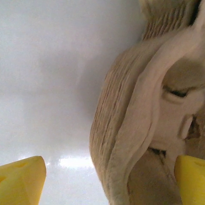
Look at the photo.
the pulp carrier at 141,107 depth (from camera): 7.9 centimetres
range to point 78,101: 14.6 centimetres
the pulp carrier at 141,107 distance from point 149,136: 1.5 centimetres
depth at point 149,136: 8.1 centimetres
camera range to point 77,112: 14.8 centimetres
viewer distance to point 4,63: 12.7 centimetres
